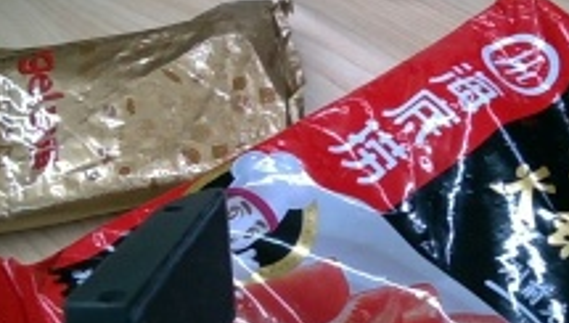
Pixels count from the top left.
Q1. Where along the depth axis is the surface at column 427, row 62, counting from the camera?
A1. Approximately 18.5 cm.

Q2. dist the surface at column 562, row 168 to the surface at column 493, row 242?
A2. Approximately 3.1 cm.

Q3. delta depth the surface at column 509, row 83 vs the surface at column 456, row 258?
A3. Approximately 3.1 cm.

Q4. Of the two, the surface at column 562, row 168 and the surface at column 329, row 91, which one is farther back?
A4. The surface at column 329, row 91.

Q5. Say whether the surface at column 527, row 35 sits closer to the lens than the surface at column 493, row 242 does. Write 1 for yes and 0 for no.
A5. 0

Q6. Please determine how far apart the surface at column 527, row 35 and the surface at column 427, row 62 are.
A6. Approximately 3.9 cm.

